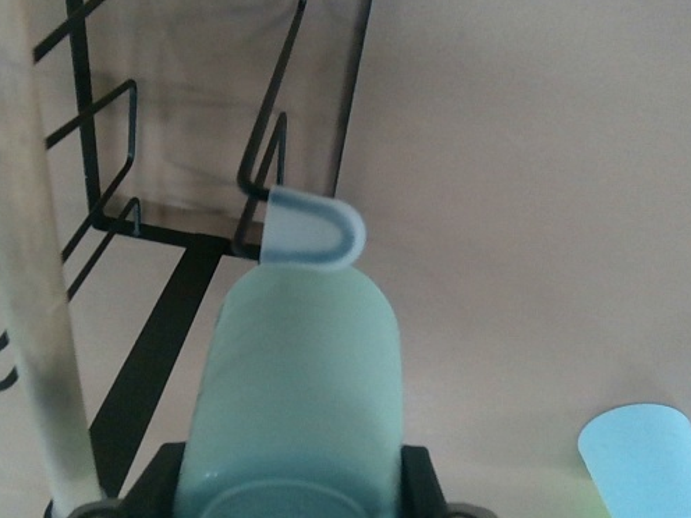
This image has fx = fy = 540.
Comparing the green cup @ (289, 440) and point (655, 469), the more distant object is point (655, 469).
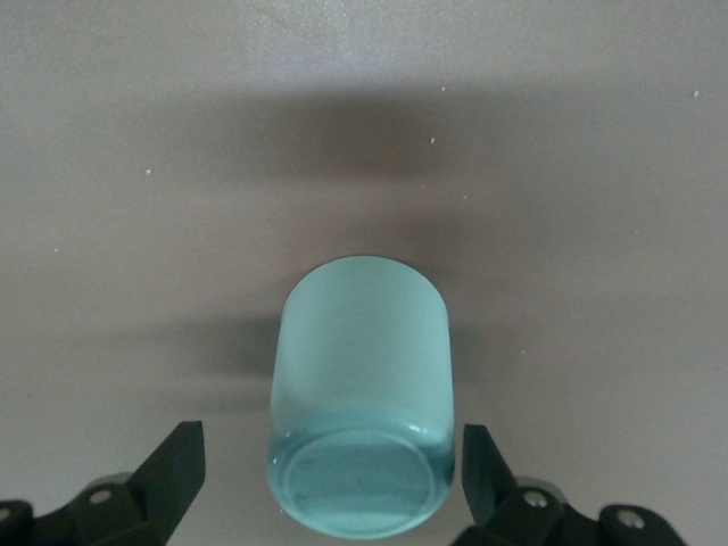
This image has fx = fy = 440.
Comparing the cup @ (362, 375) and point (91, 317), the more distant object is point (91, 317).
